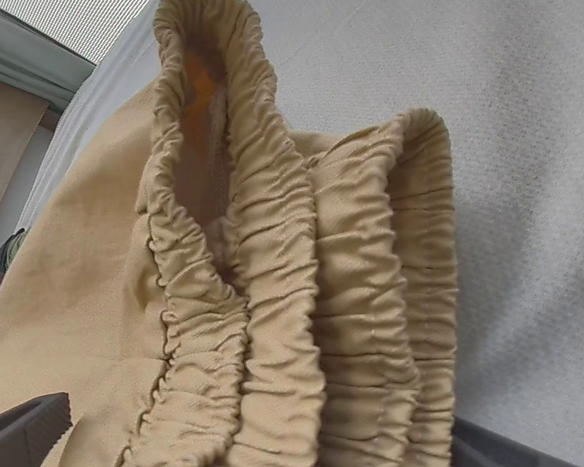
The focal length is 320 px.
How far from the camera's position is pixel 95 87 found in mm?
695

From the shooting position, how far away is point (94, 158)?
0.401 feet

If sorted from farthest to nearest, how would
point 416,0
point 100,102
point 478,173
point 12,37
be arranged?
point 12,37 > point 100,102 > point 416,0 > point 478,173

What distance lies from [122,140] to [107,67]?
823mm

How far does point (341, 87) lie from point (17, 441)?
15.6 cm

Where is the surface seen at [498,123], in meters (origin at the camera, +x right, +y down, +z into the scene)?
(0.059, -0.030, 0.083)

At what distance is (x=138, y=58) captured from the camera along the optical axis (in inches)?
16.47

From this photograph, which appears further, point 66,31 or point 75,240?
point 66,31

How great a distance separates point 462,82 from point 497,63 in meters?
0.013

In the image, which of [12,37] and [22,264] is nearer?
[22,264]

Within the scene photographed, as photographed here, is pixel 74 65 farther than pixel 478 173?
Yes

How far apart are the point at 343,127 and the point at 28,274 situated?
161 millimetres

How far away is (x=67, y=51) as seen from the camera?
3.094 feet

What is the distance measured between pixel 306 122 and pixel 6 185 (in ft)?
3.942

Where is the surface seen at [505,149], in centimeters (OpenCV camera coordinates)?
(5.8, -2.2, 8.0)

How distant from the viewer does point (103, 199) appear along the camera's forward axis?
0.400 ft

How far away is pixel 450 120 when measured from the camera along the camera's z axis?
0.093 meters

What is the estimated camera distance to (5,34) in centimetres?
75.9

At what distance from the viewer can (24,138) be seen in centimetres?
93.2

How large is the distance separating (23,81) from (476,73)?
1.486 metres

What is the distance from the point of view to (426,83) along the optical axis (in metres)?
0.103

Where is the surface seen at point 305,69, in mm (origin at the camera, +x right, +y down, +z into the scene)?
(9, -78, 147)

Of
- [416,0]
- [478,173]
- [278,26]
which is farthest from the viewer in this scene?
[278,26]
